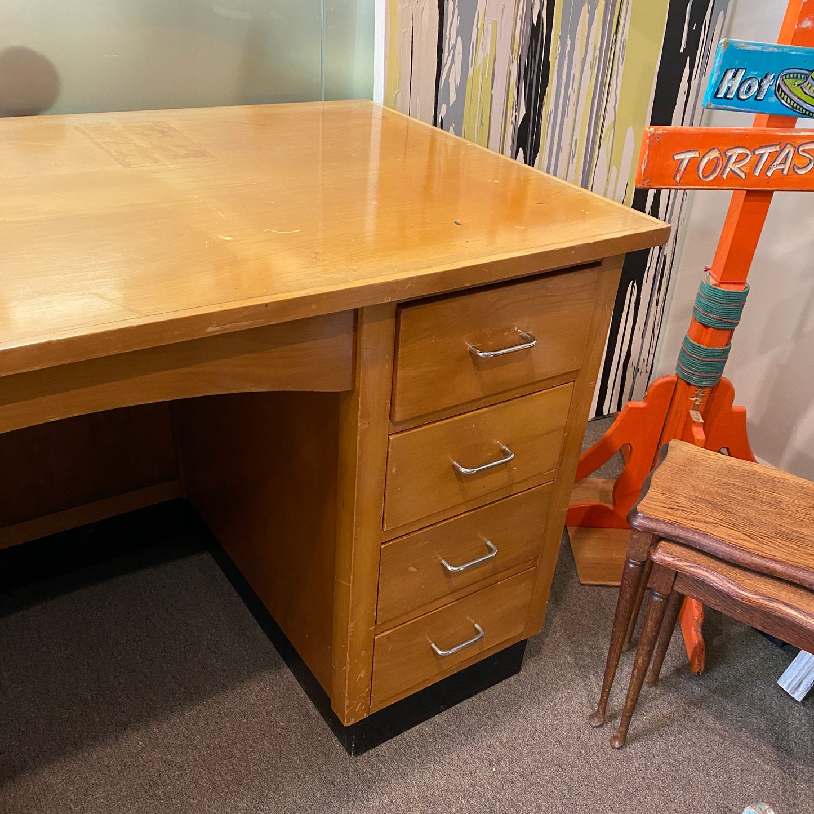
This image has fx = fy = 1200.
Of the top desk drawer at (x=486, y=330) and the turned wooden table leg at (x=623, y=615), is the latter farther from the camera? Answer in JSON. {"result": true}
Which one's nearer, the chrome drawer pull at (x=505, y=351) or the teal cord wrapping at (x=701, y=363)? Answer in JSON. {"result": "chrome drawer pull"}
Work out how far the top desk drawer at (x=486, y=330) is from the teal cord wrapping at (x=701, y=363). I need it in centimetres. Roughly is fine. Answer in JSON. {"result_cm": 66}
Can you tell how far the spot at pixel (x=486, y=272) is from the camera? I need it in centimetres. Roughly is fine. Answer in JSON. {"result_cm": 160}
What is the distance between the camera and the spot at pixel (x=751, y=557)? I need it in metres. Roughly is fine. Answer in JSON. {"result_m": 1.76}
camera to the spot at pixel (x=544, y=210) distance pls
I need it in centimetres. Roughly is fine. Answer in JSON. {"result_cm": 176}
